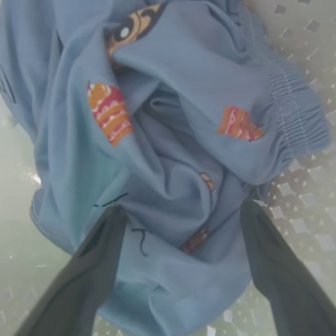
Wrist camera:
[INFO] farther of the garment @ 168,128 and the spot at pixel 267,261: The garment @ 168,128.
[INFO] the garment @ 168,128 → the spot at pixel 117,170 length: 2 cm.
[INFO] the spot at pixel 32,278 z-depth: 17 cm.
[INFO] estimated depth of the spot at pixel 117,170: 10 cm.
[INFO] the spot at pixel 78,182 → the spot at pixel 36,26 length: 6 cm.
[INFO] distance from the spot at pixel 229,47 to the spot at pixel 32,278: 16 cm.
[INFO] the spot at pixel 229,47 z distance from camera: 10 cm.
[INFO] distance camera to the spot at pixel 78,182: 10 cm.
